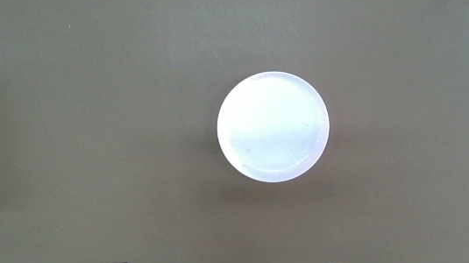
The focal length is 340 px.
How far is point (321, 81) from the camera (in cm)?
55.9
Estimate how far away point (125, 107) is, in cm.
56.9
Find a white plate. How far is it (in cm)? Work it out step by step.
Pixel: (273, 126)
Endpoints: (222, 152), (323, 101)
Size in the image = sqrt((323 - 222)^2 + (152 - 101)^2) = 113 px
True size: about 18.6 cm
Distance from the camera = focal length * true size / size in the image = 340 * 18.6 / 113 = 56.0 cm
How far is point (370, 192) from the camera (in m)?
0.599
